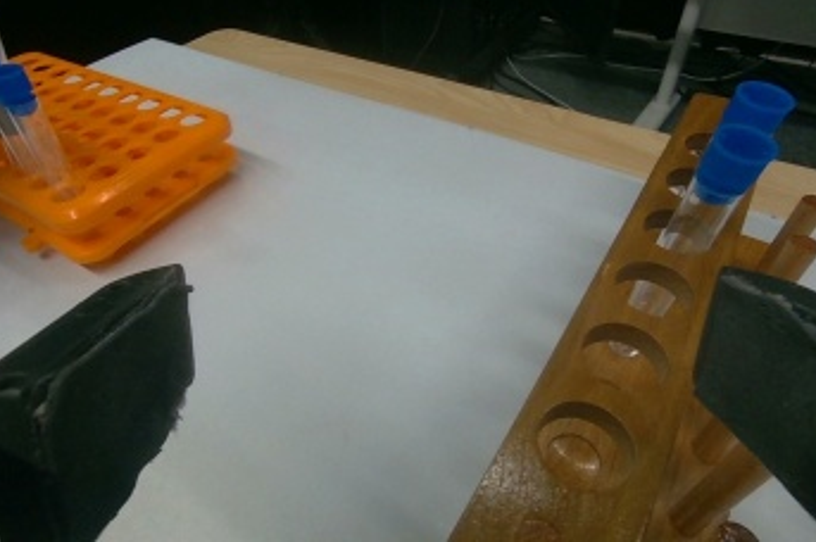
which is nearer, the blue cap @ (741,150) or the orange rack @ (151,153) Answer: blue cap
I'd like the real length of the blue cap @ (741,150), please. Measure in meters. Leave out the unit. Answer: 0.023
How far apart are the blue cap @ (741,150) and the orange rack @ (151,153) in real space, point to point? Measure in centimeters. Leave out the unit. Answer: 29.1
